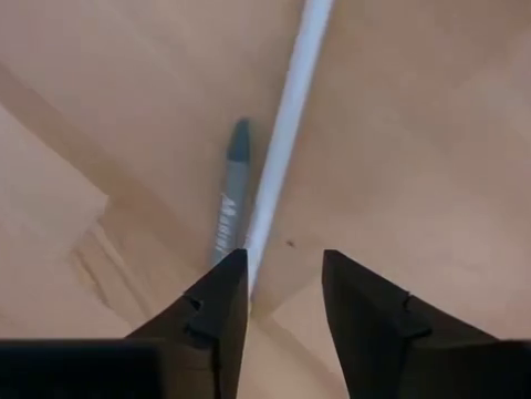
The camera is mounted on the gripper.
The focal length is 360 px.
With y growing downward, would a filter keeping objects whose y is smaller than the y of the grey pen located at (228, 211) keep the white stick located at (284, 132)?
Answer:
Yes.
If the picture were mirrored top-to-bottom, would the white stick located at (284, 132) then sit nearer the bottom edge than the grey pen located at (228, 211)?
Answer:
Yes.
